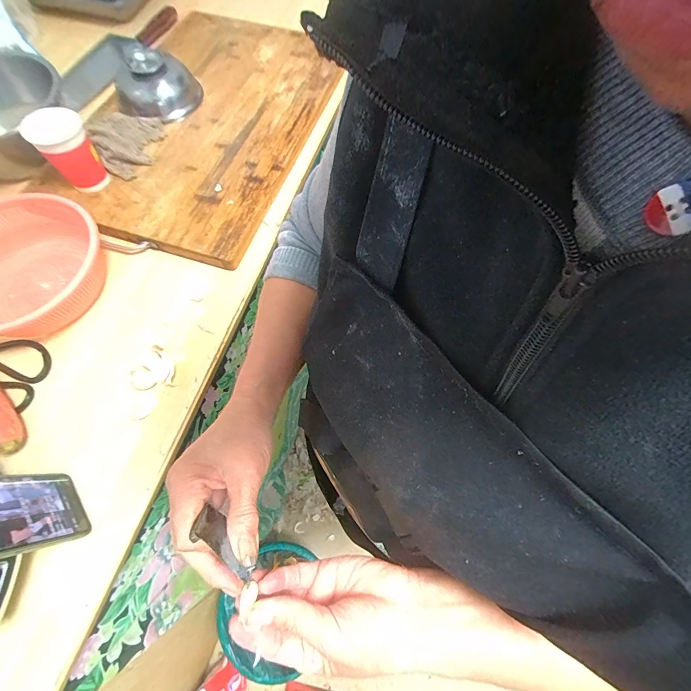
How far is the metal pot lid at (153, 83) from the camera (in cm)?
57.6
